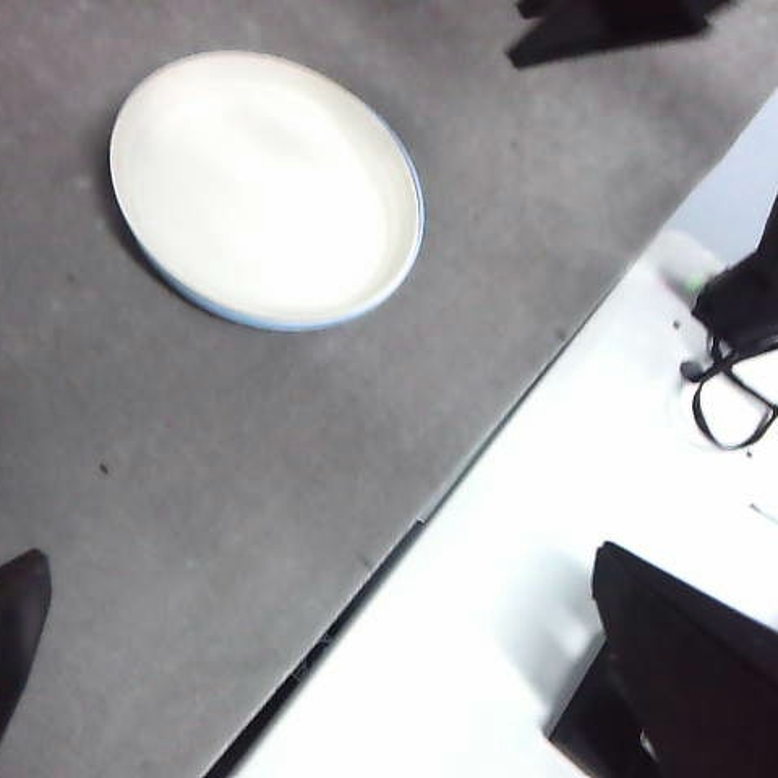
(1) What does the white plate measure across, in mm?
Solution: 205
(2) depth of the white plate
I need it in mm.
Solution: 495
